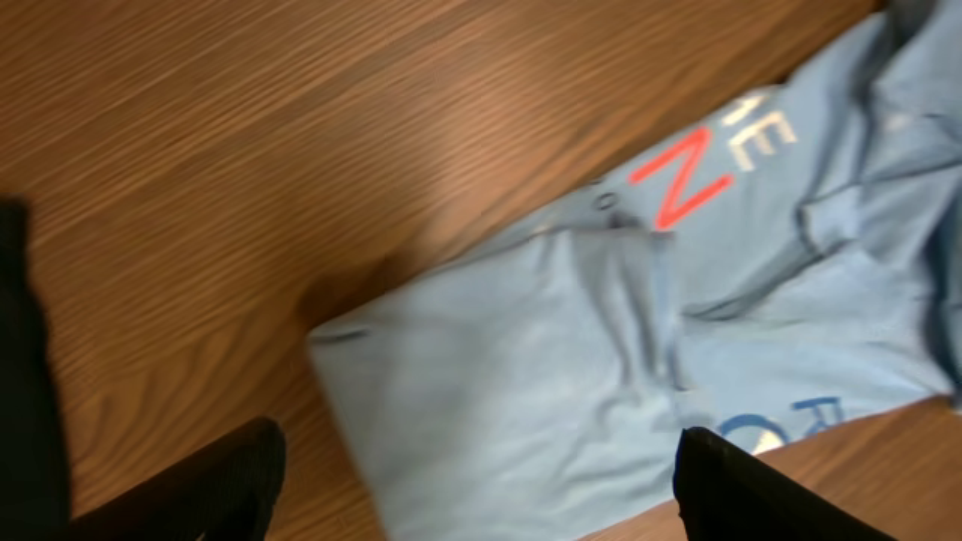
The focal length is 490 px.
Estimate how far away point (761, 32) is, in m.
0.299
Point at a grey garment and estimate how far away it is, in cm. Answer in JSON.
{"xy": [522, 374], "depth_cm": 30.8}
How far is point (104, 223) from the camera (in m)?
0.271
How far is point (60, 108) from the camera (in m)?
0.261
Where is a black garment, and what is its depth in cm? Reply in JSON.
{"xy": [35, 474], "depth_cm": 27.3}
